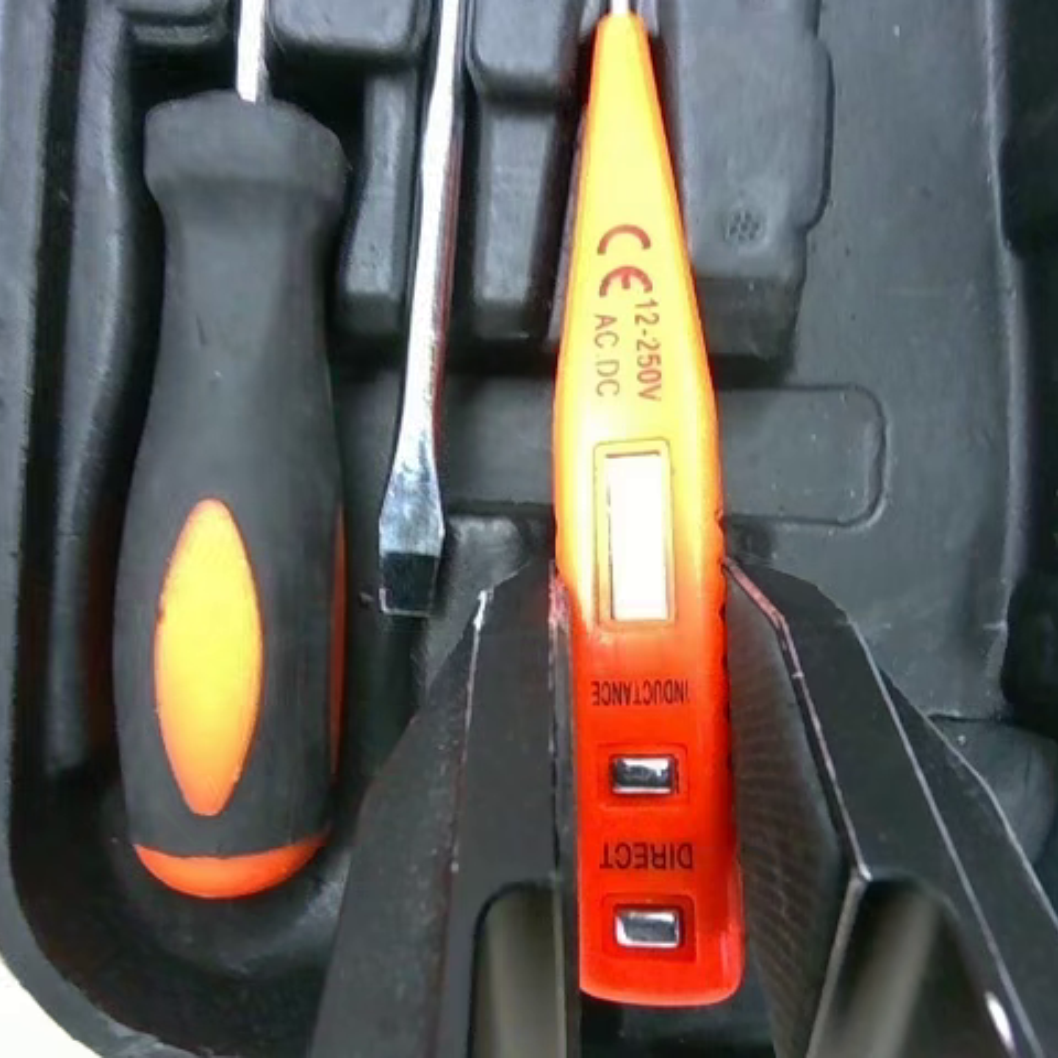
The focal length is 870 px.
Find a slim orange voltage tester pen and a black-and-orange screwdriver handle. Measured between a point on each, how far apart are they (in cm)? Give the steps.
Slim orange voltage tester pen: pixel (631, 331), depth ≈ 9.5 cm
Black-and-orange screwdriver handle: pixel (228, 574), depth ≈ 9.5 cm
Gap across the image ≈ 5.2 cm
Depth gap = 9.5 - 9.5 = 0.0 cm
Distance = √(gap across the image² + depth gap²) = √(5.2² + 0.0²) = 5.2 cm
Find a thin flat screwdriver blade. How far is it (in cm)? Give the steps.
Position in the image: (415, 441)
Edge pixels: (408, 616), (430, 87)
Apparent size = √((430 - 408)² + (616 - 87)²) = 529 px
Physical size ≈ 6.2 cm
Depth = focal length × physical size / apparent size = 870 × 6.2 / 529 = 10.2 cm
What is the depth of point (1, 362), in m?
0.093
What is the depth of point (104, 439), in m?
0.099
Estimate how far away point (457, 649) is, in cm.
7.7
